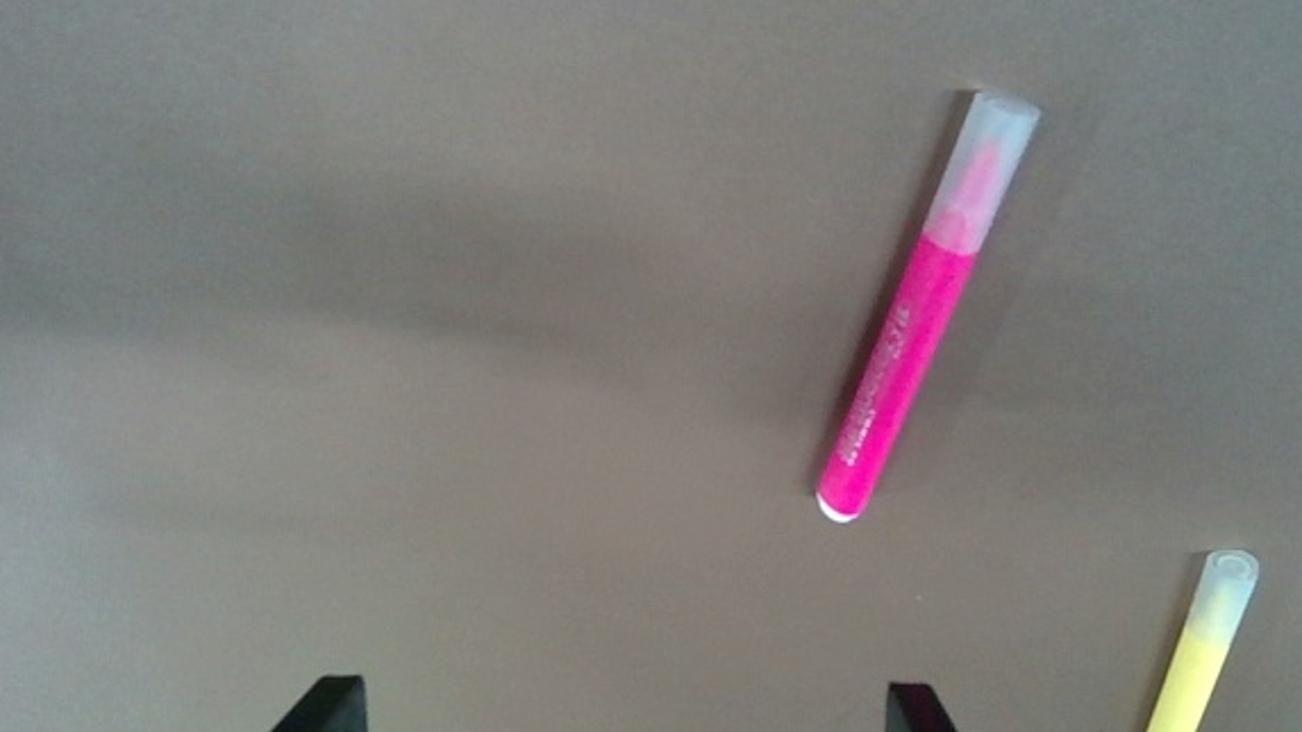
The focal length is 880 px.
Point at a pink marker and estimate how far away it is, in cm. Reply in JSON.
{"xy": [996, 132], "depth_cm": 20.4}
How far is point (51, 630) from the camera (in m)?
0.346
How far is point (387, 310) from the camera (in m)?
0.247
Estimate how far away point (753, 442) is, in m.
0.273
